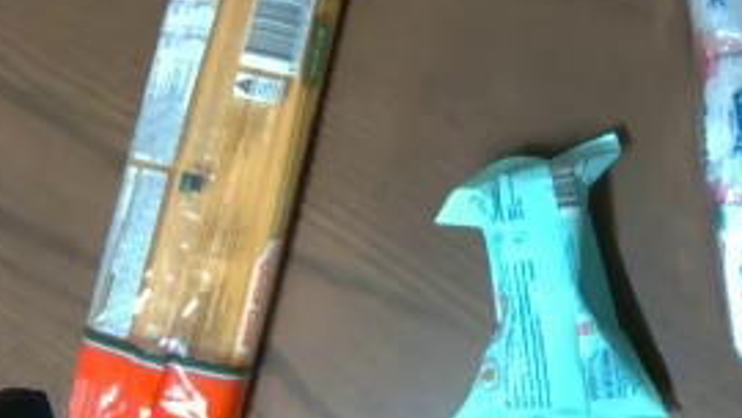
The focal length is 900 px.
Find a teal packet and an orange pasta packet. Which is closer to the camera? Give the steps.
Teal packet: at (564, 389), depth ~ 34.2 cm
Orange pasta packet: at (254, 12), depth ~ 40.4 cm
Depths: 34.2 < 40.4
Closer to the camera: teal packet
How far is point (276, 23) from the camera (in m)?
0.403
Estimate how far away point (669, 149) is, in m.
0.382
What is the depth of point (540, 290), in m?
0.340
